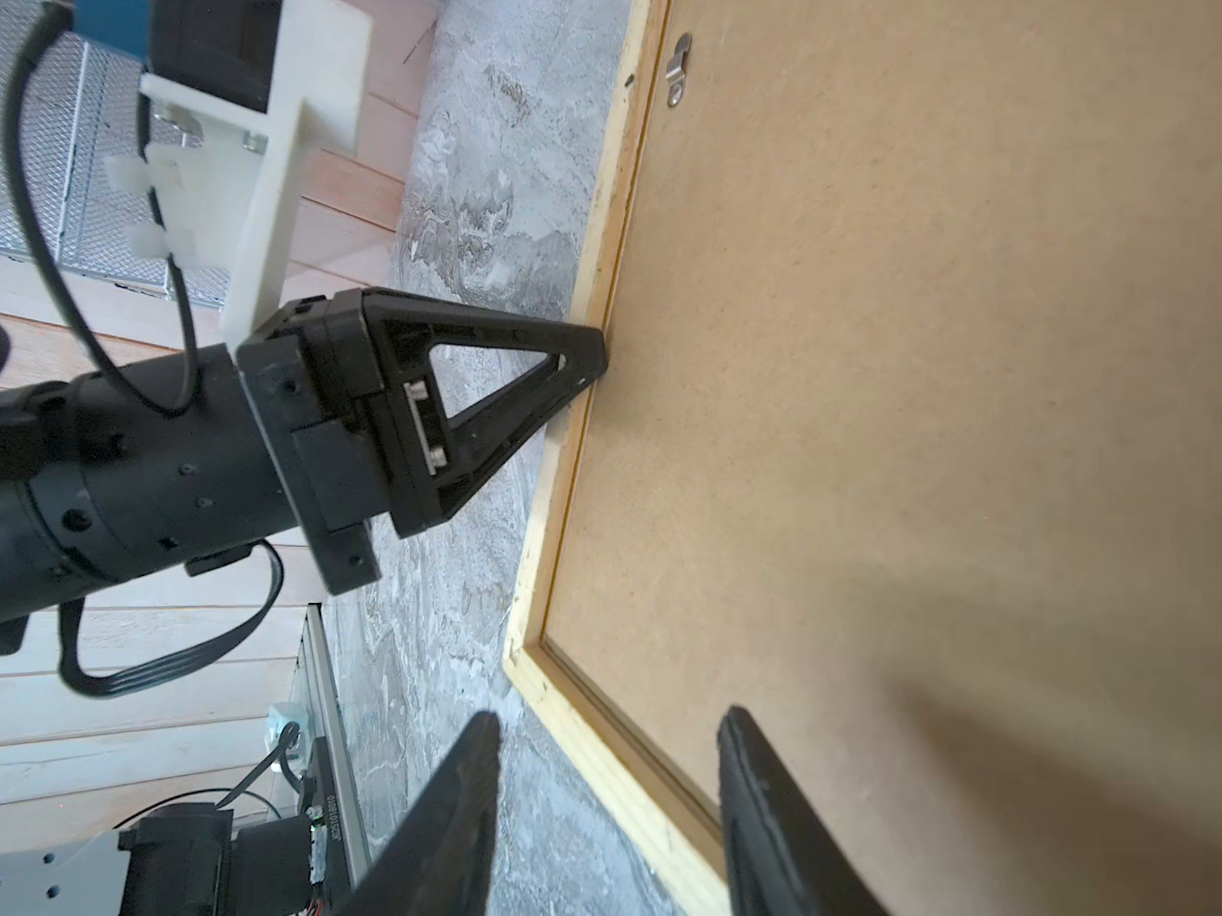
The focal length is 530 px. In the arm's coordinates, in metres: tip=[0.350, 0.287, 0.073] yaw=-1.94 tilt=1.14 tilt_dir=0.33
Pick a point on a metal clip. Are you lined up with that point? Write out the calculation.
Metal clip: pixel (678, 71)
Going straight down, the gripper lands at: (784, 706)
Error right in the image ~ -0.015 m
Error up in the image ~ 0.192 m
Image right, in the arm's axes = (cos(yaw), sin(yaw)) = (cos(-1.94), sin(-1.94)) = (-0.361, -0.933)
Image up, in the arm's axes = (-sin(yaw), cos(yaw)) = (0.933, -0.361)
Move = error right * image right + error up * image up = -0.015 * (-0.361, -0.933) + 0.192 * (0.933, -0.361) = (0.185, -0.055) m
New position = tip + move = (0.350, 0.287) + (0.185, -0.055) = (0.535, 0.232) m
Distance to move = sqrt(0.185**2 + (-0.055)**2) = 0.193 m
Lined up (within 0.02 m)? 0.193 >= 0.02, so no
